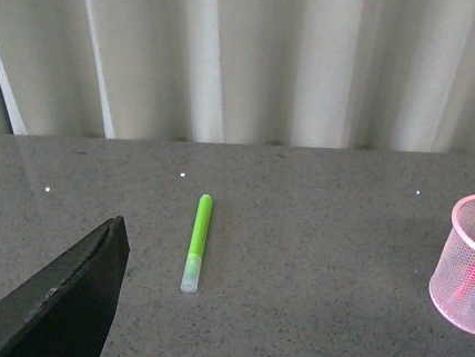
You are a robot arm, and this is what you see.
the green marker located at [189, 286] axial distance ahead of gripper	22.5 cm
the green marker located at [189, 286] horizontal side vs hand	Left
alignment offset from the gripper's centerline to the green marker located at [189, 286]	Left by 7.9 cm / down by 26.5 cm
